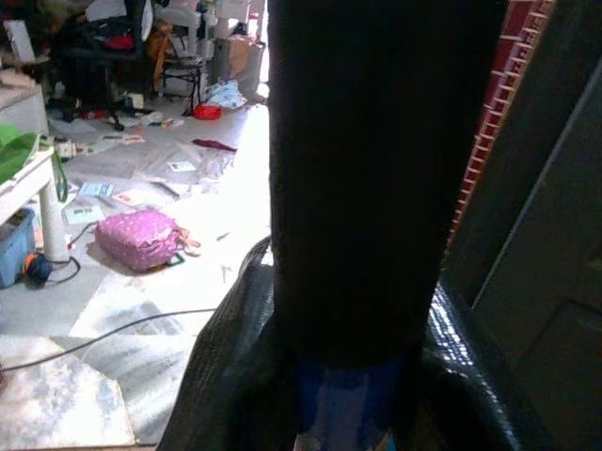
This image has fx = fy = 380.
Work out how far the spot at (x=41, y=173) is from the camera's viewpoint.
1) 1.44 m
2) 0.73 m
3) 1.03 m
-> 3) 1.03 m
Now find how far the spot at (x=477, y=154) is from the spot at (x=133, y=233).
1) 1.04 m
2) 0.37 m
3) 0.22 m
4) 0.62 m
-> 1) 1.04 m
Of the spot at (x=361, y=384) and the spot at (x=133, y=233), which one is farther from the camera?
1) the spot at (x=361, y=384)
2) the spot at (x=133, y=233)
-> 2) the spot at (x=133, y=233)
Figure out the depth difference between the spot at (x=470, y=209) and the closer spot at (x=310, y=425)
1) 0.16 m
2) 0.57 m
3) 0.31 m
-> 2) 0.57 m
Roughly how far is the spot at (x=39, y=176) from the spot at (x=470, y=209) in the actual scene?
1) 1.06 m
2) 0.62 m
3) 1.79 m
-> 1) 1.06 m
